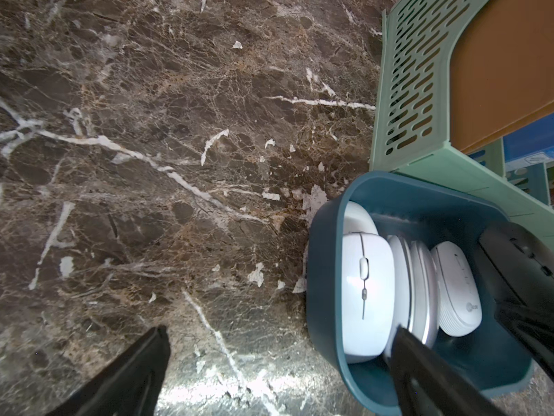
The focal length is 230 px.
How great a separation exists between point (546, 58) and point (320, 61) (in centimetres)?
19.3

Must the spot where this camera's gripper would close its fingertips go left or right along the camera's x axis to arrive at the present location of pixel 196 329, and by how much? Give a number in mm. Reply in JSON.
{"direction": "left", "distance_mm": 63}

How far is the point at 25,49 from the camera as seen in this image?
0.563ft

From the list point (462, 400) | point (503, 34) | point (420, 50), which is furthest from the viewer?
point (420, 50)

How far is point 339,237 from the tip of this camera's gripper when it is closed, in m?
0.089

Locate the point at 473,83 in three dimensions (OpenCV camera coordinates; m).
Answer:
(0.168, -0.100, 0.197)

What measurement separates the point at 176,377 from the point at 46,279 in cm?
10.7

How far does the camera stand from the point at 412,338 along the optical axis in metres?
0.086

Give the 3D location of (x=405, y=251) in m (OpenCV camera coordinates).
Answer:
(0.123, 0.039, 0.221)

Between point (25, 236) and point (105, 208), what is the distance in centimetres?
4.6

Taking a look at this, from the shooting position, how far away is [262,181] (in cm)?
22.3

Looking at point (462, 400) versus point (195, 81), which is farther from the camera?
point (195, 81)

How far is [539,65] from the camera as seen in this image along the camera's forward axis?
0.154m

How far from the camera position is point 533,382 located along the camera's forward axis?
0.318 metres

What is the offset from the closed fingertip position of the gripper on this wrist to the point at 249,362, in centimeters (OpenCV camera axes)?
(-2.3, 6.7, 9.4)

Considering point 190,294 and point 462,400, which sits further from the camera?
point 190,294

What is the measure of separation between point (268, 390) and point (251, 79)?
0.268 metres

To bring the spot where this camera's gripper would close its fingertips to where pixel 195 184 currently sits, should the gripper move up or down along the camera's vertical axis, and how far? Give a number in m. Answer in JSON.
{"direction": "up", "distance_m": 0.069}

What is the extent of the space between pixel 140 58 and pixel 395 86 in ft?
0.904

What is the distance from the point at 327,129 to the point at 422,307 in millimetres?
192

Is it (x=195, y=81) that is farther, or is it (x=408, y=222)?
(x=408, y=222)

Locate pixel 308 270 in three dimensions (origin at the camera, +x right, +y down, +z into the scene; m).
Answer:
(0.029, 0.053, 0.211)

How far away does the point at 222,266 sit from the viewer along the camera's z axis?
0.195 metres

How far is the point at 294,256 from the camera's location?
0.725 feet

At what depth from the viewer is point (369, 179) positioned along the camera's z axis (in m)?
0.186

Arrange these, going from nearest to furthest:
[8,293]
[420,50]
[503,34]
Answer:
[8,293], [503,34], [420,50]

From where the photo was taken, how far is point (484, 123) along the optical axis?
181mm
